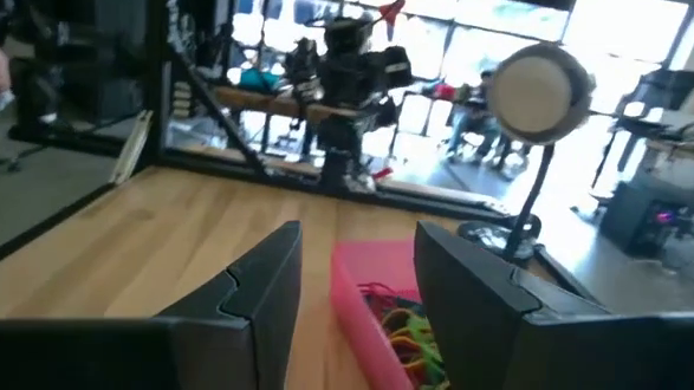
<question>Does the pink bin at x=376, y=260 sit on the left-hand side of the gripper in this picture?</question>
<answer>No</answer>
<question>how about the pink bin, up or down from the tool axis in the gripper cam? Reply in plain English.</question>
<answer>In this camera frame, the fingers aim at the pink bin once they move down.</answer>
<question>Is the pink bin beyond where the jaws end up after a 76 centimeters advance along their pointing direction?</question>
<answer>No</answer>
